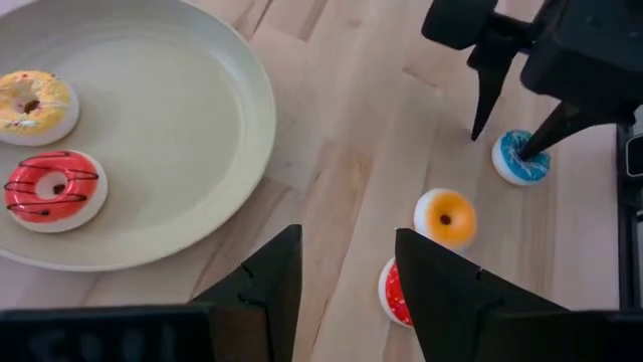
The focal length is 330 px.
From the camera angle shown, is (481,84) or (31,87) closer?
(31,87)

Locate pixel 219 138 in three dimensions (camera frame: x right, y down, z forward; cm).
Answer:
(-7.6, -3.3, 23.6)

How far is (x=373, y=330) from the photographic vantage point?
22.7cm

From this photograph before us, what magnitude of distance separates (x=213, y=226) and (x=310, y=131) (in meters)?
0.108

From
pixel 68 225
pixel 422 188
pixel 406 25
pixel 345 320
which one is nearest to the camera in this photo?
pixel 68 225

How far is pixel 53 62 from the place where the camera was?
222 millimetres

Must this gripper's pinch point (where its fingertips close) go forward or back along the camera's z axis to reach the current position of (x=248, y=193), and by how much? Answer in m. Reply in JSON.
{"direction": "forward", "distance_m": 0.101}

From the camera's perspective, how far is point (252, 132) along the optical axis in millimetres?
238

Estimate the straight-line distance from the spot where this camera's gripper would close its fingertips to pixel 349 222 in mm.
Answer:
136

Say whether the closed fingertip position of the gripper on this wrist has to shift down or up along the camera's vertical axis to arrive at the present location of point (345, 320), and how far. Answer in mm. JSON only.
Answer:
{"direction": "down", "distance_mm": 75}

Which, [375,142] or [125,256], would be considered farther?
[375,142]

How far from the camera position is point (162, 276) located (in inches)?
8.06

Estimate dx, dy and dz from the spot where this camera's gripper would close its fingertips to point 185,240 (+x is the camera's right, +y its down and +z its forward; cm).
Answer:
(-9.3, 1.5, 8.3)

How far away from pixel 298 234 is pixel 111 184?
0.565ft

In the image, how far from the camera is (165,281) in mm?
204

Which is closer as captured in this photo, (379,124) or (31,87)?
(31,87)

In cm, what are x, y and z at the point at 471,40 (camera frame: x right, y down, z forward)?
(10.2, -9.9, 22.3)

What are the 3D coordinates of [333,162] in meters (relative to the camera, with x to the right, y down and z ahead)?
(0.007, -0.017, 0.256)

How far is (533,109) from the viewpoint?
0.326 meters

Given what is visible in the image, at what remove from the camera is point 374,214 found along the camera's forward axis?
0.825ft

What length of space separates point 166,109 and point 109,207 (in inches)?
3.06

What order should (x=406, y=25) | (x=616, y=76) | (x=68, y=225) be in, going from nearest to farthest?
1. (x=616, y=76)
2. (x=68, y=225)
3. (x=406, y=25)

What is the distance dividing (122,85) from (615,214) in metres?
0.445

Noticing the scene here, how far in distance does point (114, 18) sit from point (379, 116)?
21.5 centimetres

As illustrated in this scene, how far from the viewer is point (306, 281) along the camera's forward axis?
0.739 feet

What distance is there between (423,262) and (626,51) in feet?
0.527

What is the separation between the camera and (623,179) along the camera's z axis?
316 mm
